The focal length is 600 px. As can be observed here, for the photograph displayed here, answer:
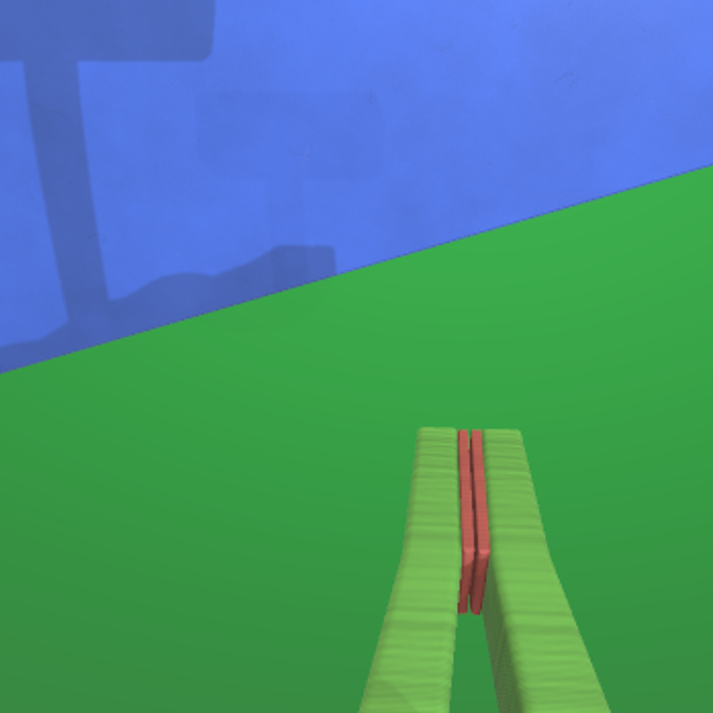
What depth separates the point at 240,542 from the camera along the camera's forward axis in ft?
6.334

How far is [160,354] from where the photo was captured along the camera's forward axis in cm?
146.3

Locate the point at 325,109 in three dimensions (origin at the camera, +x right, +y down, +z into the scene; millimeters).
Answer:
(-12, -104, 246)

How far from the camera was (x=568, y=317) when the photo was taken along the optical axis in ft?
4.221

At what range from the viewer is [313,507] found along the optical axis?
5.881 feet

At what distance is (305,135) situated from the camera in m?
0.254

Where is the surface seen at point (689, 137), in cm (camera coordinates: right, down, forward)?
(14.2, -9.3, 23.6)

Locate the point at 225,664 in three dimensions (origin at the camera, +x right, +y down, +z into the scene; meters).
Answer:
(-0.490, 1.181, 2.462)

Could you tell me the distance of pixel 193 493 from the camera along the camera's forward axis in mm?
1792

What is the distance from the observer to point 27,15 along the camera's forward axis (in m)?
0.236

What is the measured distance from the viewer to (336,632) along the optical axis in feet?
7.370

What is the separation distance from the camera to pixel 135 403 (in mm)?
1576
